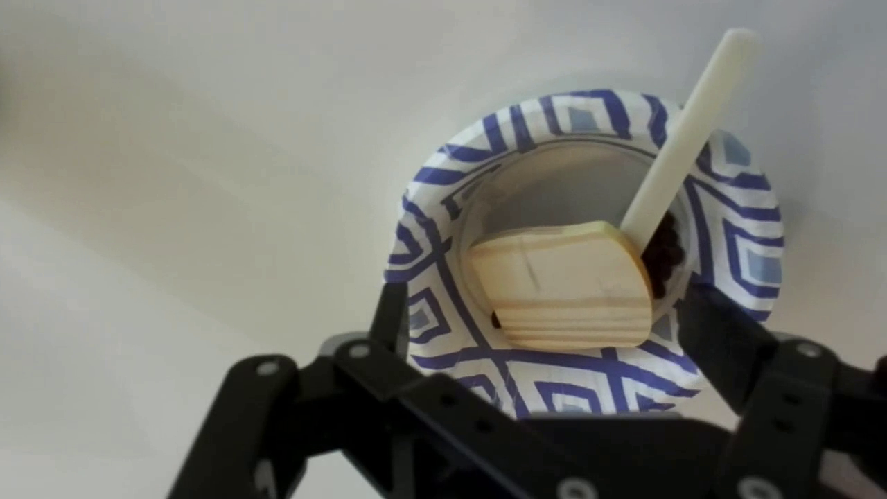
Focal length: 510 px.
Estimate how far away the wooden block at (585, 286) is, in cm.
21.3
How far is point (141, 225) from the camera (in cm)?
23.7
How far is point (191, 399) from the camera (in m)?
0.29
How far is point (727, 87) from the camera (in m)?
0.15
